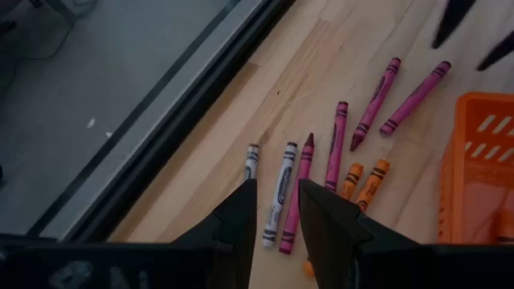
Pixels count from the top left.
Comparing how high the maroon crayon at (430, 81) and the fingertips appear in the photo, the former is higher.
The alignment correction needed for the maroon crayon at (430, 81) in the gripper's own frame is 4.9 in to the right and 1.4 in up.
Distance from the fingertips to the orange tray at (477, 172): 5.7 in.
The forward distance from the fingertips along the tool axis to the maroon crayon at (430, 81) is 4.3 in.
